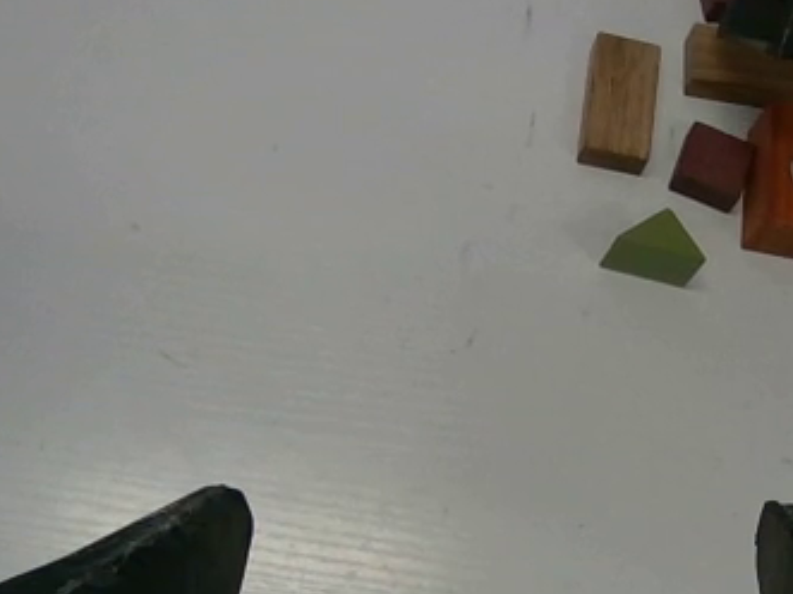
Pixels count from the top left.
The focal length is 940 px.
Quick one, camera's view: which side of the reddish-brown cube @ (712,168) is farther from the gripper, right or left? -> Right.
To centre the light brown rectangle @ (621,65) in a zoomed-in view, which direction should the image itself be dragged, left or right? -> Left.
If the image were displayed upside down on a monitor, which of the light brown rectangle or the olive-green triangle would a viewer see further up the screen? -> The olive-green triangle.
